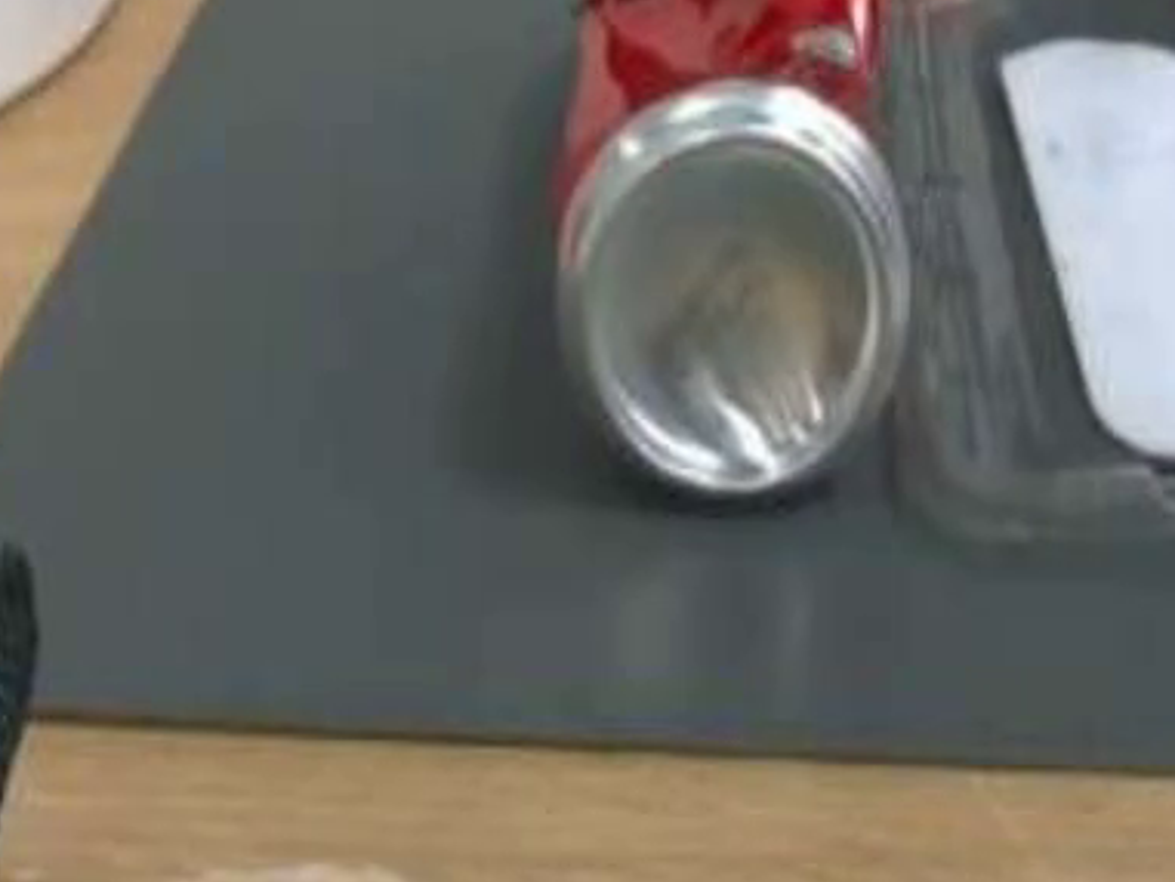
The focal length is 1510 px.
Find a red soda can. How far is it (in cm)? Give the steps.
Pixel: (735, 149)
Edge pixels: (565, 143), (874, 143)
Size in the image = 874 - 565 = 309 px
Actual size ≈ 4.9 cm
Depth = focal length × actual size / size in the image = 1510 × 4.9 / 309 = 23.9 cm
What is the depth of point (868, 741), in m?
0.212
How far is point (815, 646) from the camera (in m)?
0.226
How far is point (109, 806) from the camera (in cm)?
21.4
